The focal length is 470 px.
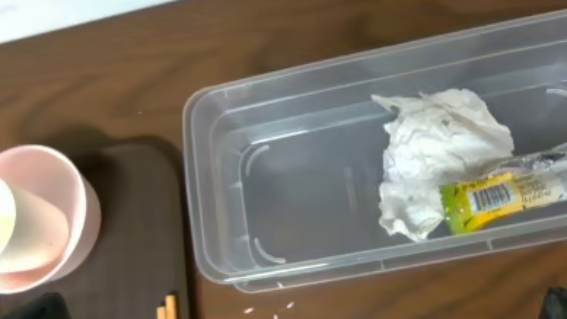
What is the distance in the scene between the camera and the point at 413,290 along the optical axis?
36.2cm

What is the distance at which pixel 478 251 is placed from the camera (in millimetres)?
359

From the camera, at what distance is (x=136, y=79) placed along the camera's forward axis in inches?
18.09

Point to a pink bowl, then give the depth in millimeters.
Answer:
(59,197), 405 millimeters

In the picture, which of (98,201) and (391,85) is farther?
(98,201)

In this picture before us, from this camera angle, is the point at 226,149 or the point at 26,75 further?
the point at 26,75

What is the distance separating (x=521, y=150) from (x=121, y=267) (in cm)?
34.3

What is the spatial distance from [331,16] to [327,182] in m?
0.162

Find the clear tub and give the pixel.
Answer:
[268,176]

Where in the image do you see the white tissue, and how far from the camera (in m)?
(438,155), 0.362 m

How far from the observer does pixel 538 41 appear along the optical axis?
33.1 cm

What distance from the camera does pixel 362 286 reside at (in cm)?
37.0

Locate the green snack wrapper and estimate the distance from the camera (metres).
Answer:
(532,179), 0.337 metres

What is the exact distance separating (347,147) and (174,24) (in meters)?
0.217

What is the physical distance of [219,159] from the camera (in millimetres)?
385

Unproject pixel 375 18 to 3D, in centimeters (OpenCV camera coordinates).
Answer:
(8.5, -13.1, 43.6)

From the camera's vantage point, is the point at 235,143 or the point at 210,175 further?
the point at 235,143

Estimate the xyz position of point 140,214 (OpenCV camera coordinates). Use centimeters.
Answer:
(-12.4, 4.8, 41.5)

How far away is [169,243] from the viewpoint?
1.319 feet

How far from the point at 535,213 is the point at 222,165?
25.0cm

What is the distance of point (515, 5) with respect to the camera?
417 mm
